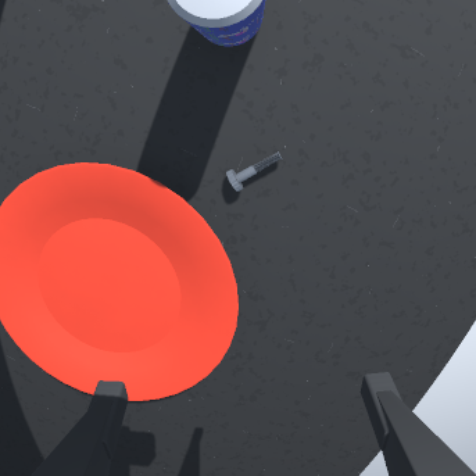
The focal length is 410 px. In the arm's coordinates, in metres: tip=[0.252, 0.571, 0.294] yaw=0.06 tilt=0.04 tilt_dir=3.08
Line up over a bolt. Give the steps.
Bolt: at (250, 171)
Where the gripper would land: (249, 178)
Gap right in the image: about 0.001 m
Gap up in the image: about 0.010 m
Image right, in the arm's axes = (cos(yaw), sin(yaw)) = (cos(0.06), sin(0.06)) = (0.998, 0.060)
Image up, in the arm's axes = (-sin(yaw), cos(yaw)) = (-0.060, 0.998)
Move = gap right * image right + gap up * image up = 0.001 * (0.998, 0.060) + 0.010 * (-0.060, 0.998) = (0.000, 0.010) m
Goal = tip + move = (0.252, 0.571) + (0.000, 0.010) = (0.252, 0.581) m
Length of the move = sqrt(0.000^2 + 0.010^2) = 0.010 m
Lined up to begin with (within 0.02 m)? 0.010 < 0.02, so yes
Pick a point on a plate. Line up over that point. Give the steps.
Plate: at (111, 281)
Where the gripper would land: (249, 178)
Gap right in the image: about -0.136 m
Gap up in the image: about -0.098 m
Image right, in the arm's axes = (cos(yaw), sin(yaw)) = (cos(0.06), sin(0.06)) = (0.998, 0.060)
Image up, in the arm's axes = (-sin(yaw), cos(yaw)) = (-0.060, 0.998)
Move = gap right * image right + gap up * image up = -0.136 * (0.998, 0.060) + (-0.098) * (-0.060, 0.998) = (-0.130, -0.106) m
Goal = tip + move = (0.252, 0.571) + (-0.130, -0.106) = (0.122, 0.465) m
Length of the move = sqrt((-0.130)^2 + (-0.106)^2) = 0.168 m
Lined up to begin with (within 0.02 m)? 0.168 >= 0.02, so no
